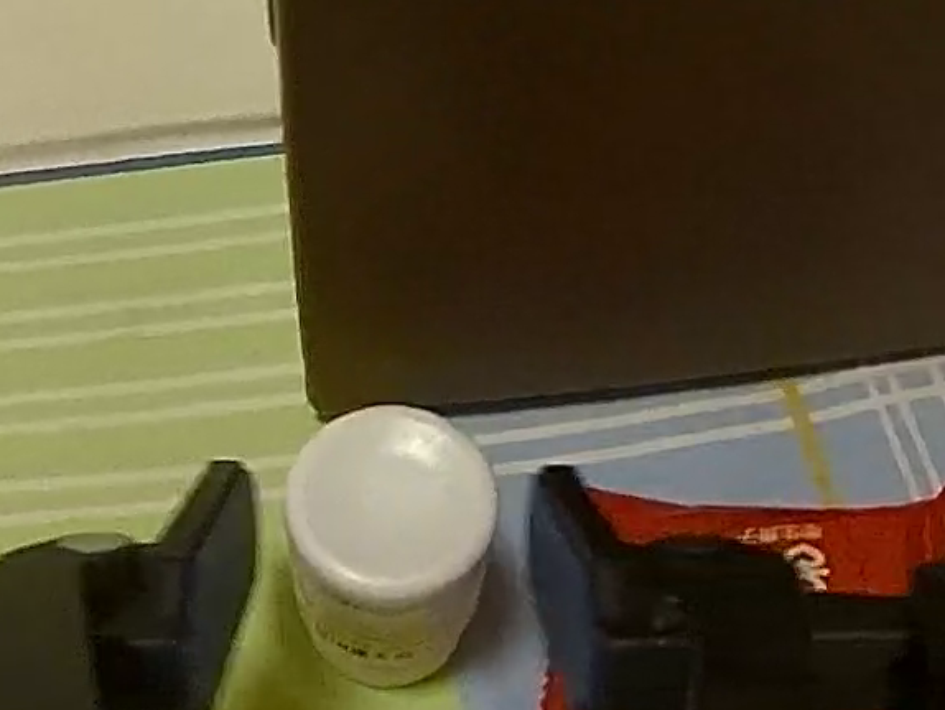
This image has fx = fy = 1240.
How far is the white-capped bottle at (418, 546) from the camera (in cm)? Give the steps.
Real span: about 2.5 cm
Opposite edges: (290, 546), (491, 546)
Span in pixels = 491 - 290 = 201 px
Depth = focal length * real span / span in pixels = 1240 * 2.5 / 201 = 15.4 cm
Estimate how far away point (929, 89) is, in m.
0.151
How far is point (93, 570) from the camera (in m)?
0.099
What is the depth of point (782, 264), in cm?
18.3
